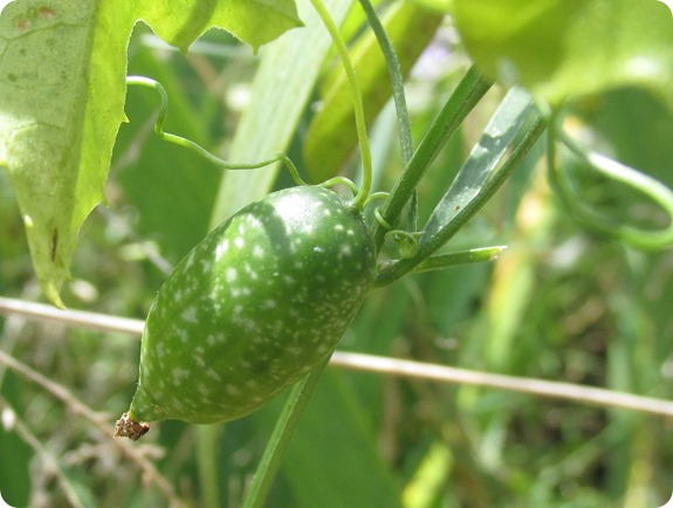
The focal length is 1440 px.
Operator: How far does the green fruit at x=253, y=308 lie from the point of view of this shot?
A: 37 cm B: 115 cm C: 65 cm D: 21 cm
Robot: D: 21 cm
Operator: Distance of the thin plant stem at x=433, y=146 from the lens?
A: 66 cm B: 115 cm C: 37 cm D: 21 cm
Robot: D: 21 cm
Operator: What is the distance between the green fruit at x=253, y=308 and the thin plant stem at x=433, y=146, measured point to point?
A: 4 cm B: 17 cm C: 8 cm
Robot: A: 4 cm
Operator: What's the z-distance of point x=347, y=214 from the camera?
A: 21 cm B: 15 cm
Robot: A: 21 cm
